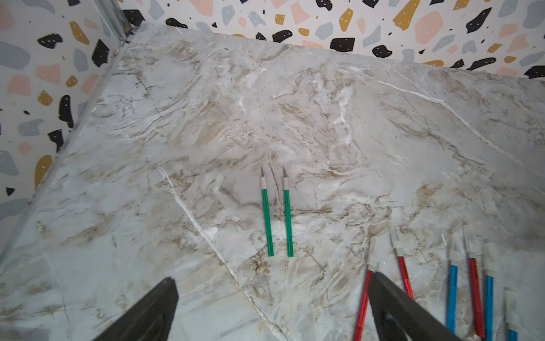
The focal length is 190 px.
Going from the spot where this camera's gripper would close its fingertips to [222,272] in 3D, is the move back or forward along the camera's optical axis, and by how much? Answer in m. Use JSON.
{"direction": "forward", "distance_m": 0.166}

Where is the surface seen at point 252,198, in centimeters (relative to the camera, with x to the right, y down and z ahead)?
(-2.6, 3.2, 30.4)

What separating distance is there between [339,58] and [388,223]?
0.36m

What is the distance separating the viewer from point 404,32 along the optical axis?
17.05 inches

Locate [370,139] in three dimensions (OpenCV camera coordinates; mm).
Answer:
(193, -67, 365)

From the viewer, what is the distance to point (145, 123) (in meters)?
0.34

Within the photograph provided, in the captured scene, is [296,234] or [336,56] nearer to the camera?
[296,234]

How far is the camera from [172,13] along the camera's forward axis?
43.3 centimetres

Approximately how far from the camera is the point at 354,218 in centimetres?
30.3

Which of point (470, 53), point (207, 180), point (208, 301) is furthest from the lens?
point (470, 53)

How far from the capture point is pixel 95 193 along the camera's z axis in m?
0.29

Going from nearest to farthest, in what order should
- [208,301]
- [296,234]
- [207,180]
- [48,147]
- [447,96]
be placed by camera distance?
[208,301]
[296,234]
[207,180]
[48,147]
[447,96]

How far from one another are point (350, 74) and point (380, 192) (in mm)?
263

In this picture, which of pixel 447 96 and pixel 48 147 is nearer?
pixel 48 147

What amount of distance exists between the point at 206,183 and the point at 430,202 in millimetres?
374

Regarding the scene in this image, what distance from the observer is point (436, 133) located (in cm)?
38.3

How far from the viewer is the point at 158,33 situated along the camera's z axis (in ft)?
1.43

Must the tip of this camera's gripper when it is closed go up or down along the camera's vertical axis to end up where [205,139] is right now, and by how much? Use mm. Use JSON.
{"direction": "up", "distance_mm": 113}

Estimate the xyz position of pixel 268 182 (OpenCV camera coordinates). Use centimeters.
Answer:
(-0.2, 0.8, 31.6)

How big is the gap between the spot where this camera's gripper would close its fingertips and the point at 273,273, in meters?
0.18

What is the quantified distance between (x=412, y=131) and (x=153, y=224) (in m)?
0.49

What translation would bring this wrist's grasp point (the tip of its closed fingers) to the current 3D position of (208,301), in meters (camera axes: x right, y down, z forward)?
(-0.078, 0.100, 0.152)

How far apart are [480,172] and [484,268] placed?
0.553 feet

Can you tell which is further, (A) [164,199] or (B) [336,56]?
(B) [336,56]

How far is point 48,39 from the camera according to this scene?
1.083ft

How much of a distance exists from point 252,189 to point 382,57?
0.47 metres

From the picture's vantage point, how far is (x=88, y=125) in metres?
0.33
